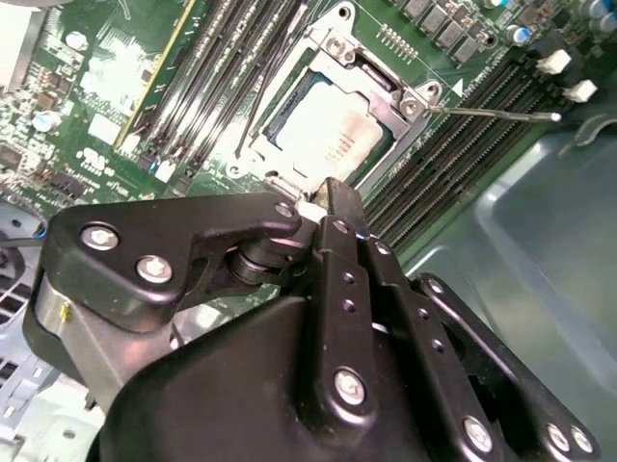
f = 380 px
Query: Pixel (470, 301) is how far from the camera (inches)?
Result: 7.3 inches
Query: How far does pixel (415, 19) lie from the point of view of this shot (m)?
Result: 0.172 meters
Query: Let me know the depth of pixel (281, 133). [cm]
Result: 19.3 centimeters
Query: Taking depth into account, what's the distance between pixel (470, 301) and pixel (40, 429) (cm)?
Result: 22.8 centimeters
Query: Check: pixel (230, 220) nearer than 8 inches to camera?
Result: yes
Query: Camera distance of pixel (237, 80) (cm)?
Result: 18.4 centimeters
